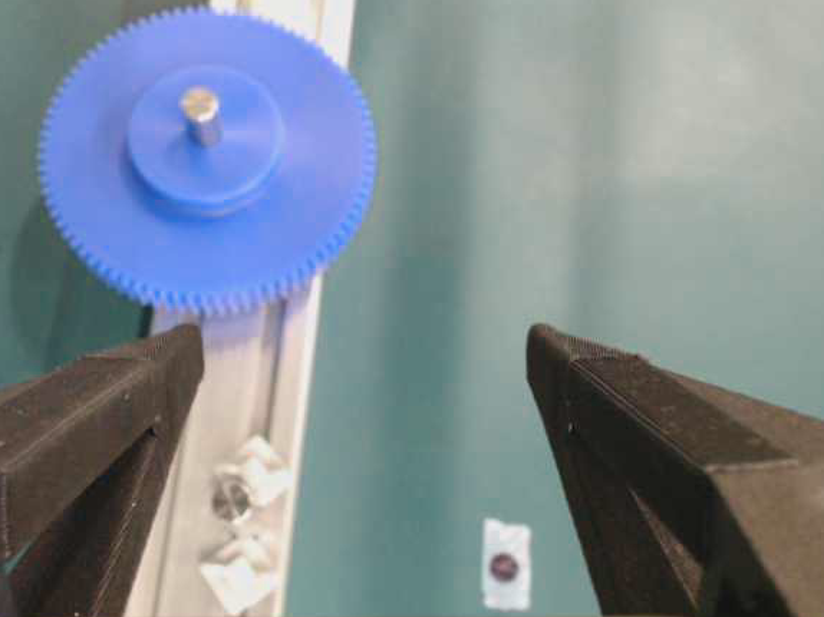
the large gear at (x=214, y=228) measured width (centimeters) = 12
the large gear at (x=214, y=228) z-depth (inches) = 13
